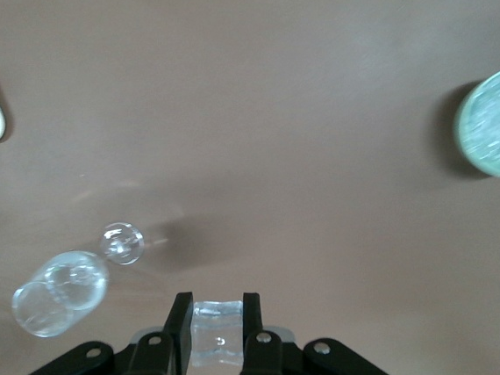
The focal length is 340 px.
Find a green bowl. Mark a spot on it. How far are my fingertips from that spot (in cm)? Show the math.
Where the fingertips would meet: at (217, 311), depth ≈ 16.4 cm
Green bowl: at (486, 126), depth ≈ 43.9 cm
Forward = object depth - fingertip depth = 43.9 - 16.4 = 27.5 cm
Right of the fingertips ≈ 33.3 cm
Down from the fingertips ≈ -13.9 cm
Total distance = √(forward² + right² + down²) = √(27.5² + 33.3² + (-13.9)²) = 45.4 cm
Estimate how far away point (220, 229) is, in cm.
52.1
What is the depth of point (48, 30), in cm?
48.5
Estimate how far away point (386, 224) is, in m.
0.499
